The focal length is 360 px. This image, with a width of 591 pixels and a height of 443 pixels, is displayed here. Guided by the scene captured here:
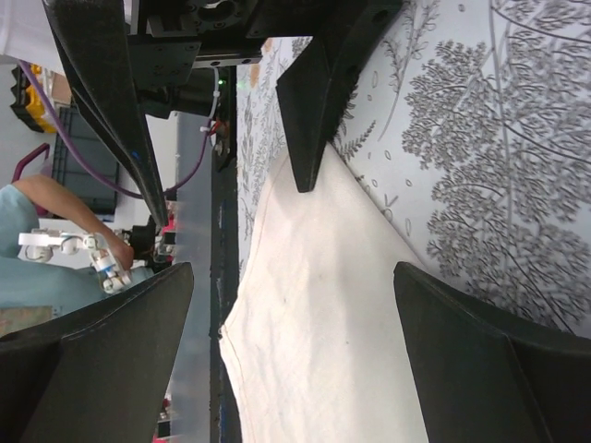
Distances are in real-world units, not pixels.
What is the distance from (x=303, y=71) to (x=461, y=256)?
137 millimetres

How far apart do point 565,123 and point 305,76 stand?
0.455 ft

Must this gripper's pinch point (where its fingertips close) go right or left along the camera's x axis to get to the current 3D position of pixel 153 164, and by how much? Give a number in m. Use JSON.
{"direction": "left", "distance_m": 0.066}

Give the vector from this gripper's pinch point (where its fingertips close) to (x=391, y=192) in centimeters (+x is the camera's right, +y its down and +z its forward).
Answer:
(4.6, -3.5, 2.1)

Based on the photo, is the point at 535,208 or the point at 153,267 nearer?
the point at 535,208

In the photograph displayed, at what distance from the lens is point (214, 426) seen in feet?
1.386

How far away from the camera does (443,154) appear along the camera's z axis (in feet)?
0.468

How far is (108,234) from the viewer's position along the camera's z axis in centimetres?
105.6

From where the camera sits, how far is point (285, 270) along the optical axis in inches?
10.28

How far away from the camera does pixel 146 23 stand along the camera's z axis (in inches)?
6.36

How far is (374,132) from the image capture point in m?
0.184

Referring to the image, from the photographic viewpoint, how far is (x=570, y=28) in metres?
0.104

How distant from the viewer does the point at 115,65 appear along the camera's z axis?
0.132 m

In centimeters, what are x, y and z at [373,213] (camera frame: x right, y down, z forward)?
(3.8, -0.6, 17.9)

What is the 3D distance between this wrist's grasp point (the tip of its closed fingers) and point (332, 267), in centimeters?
6.1

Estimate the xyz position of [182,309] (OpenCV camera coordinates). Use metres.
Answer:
(-0.043, 0.032, 0.136)

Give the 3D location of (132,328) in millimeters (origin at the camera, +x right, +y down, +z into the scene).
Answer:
(-43, 27, 95)

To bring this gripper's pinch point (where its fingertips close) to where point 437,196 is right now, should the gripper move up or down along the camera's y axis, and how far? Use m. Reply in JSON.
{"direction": "up", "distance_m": 0.031}

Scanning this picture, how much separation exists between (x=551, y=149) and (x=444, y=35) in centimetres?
7.0

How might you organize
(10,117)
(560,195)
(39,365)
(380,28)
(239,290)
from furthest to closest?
1. (10,117)
2. (239,290)
3. (380,28)
4. (560,195)
5. (39,365)

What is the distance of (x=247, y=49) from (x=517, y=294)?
0.191 meters

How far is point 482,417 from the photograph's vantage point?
3.12 inches

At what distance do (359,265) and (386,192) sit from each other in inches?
1.53

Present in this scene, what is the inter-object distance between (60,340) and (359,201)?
14.6cm

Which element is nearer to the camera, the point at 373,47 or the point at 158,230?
the point at 373,47

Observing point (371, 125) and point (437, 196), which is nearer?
point (437, 196)

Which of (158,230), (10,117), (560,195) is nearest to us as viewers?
(560,195)
